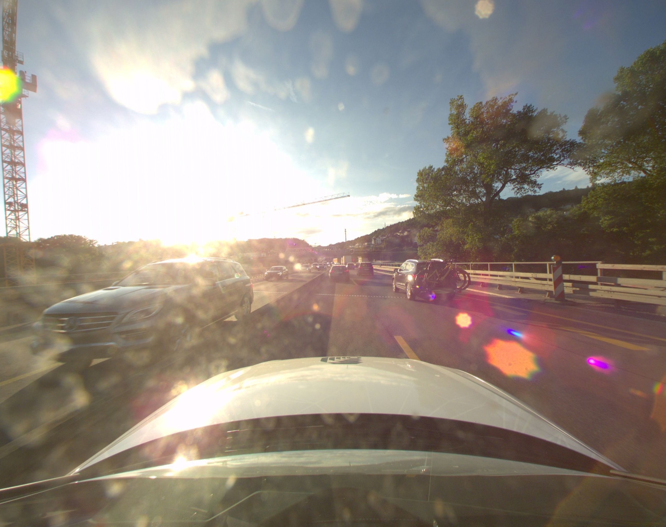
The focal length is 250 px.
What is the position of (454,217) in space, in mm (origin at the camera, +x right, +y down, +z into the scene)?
(18125, -6892, 38730)

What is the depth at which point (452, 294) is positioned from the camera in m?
8.02

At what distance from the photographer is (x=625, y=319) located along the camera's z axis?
5730 millimetres

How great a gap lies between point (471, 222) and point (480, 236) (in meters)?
9.91

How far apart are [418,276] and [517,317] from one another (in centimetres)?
316

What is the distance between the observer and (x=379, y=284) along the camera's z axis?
17.1 m

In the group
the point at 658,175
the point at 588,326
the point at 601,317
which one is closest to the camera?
the point at 588,326

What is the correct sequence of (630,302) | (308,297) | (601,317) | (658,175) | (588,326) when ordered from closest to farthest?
(588,326) → (601,317) → (630,302) → (308,297) → (658,175)

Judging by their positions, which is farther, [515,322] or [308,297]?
[308,297]

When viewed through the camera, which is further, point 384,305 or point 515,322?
point 384,305

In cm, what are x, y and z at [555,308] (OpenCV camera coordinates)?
(651, 138, 745)

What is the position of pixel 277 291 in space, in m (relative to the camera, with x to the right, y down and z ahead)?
(-3.44, 1.69, 14.26)

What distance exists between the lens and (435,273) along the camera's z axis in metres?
8.12

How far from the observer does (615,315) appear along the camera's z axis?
602cm

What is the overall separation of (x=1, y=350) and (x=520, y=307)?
12.8 meters

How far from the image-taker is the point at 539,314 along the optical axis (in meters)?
6.72

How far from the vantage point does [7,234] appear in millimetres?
38757

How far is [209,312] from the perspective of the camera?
5.19m

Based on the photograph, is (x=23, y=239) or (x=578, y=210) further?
(x=578, y=210)

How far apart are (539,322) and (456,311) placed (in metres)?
2.04

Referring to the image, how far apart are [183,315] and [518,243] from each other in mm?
41882

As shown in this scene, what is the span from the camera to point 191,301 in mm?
4780

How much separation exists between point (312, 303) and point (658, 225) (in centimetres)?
3738
